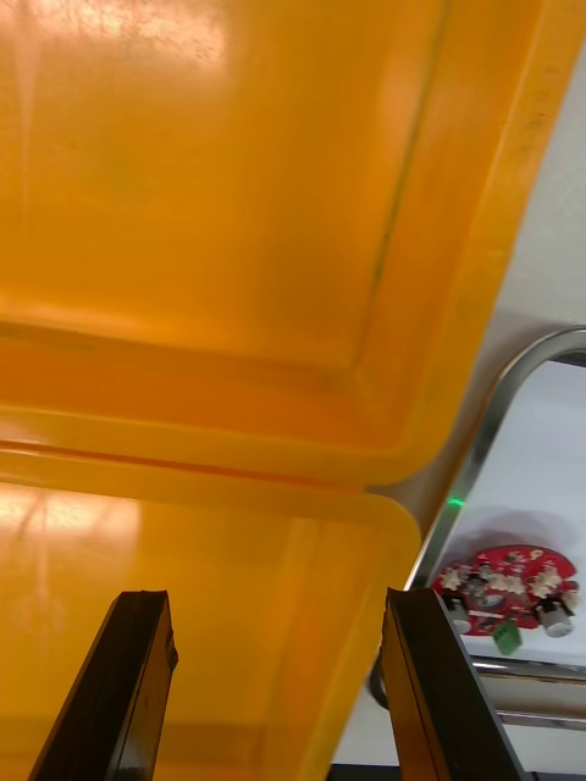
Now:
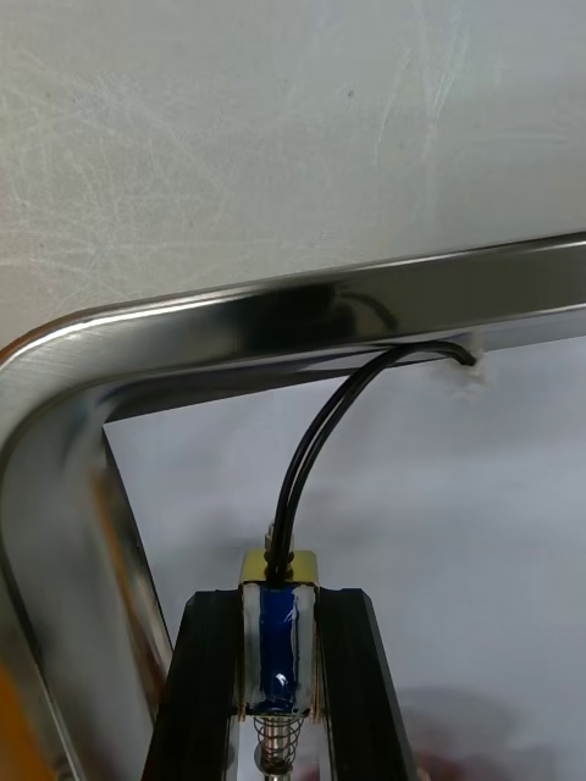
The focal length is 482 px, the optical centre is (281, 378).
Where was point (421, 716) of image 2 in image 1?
[542, 527]
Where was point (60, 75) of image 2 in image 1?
out of view
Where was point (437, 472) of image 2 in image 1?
out of view
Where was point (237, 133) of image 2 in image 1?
out of view
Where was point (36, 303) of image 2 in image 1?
[521, 295]
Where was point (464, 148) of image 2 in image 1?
out of view
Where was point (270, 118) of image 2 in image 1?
out of view
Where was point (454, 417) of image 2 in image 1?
out of view
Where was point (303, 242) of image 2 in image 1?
out of view
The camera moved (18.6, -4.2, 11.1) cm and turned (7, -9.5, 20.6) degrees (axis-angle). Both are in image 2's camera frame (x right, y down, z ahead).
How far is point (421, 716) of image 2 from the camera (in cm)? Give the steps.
Match in image 1: (542, 527)
Lens distortion: too large to triangulate
Depth by eye: about 13.0 cm
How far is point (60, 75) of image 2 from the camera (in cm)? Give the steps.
Match in image 1: out of view, so can't triangulate
Depth by eye: about 9.2 cm
